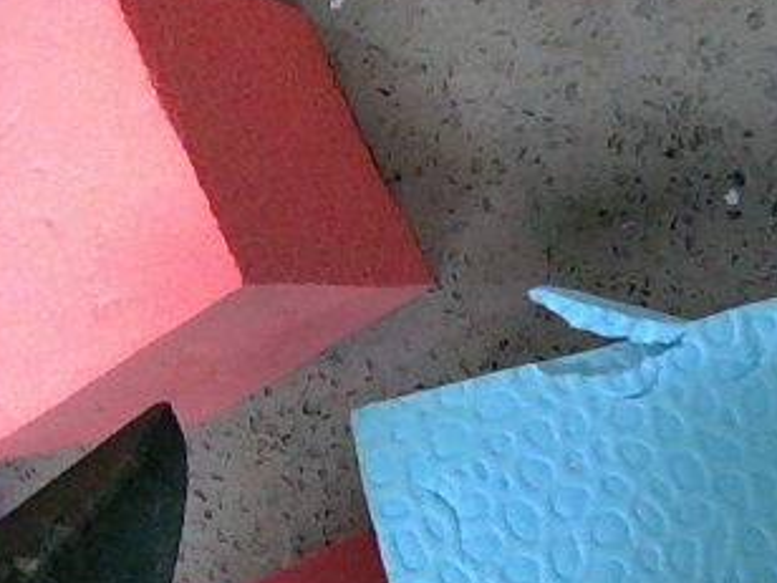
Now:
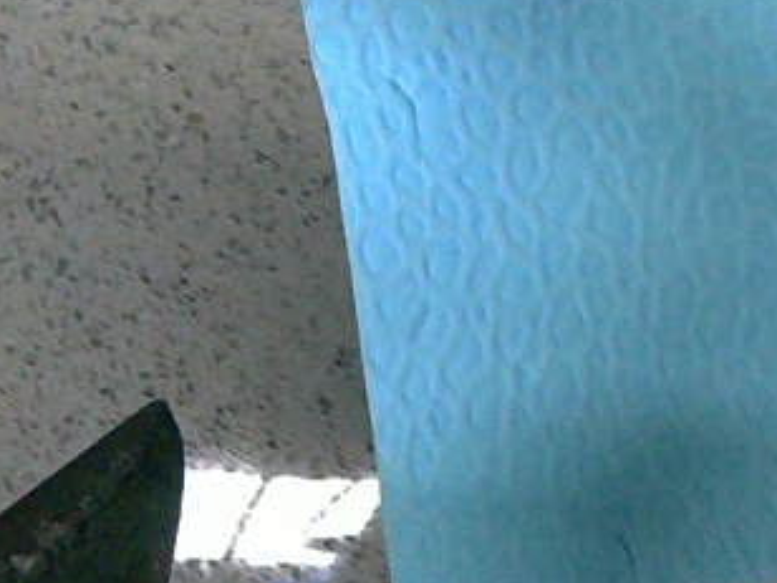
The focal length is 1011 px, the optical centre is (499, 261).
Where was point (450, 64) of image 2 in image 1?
moved
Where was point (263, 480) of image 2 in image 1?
out of view
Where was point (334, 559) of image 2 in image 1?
out of view
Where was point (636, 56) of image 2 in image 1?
moved
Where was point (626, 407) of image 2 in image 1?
moved
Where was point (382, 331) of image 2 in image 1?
moved
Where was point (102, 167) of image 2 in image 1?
out of view
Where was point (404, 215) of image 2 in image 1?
moved
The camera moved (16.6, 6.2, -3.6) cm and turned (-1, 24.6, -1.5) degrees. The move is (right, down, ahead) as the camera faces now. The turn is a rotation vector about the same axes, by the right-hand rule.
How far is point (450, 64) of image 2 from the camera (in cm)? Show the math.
Match in image 1: it moved, so can't triangulate
Depth by eye ~ 9.1 cm
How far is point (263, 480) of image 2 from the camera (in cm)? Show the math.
Match in image 1: out of view, so can't triangulate
Depth by eye ~ 20.5 cm
